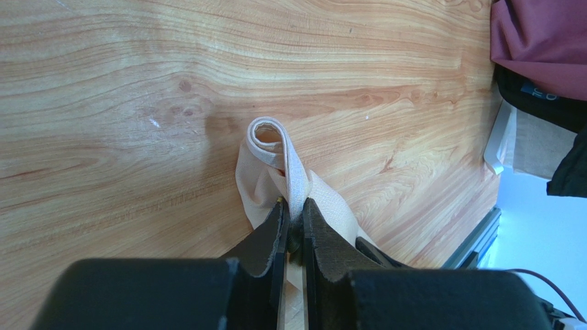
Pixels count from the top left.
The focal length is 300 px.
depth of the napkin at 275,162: 14.1 cm.
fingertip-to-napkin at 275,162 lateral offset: Left 1.0 cm.
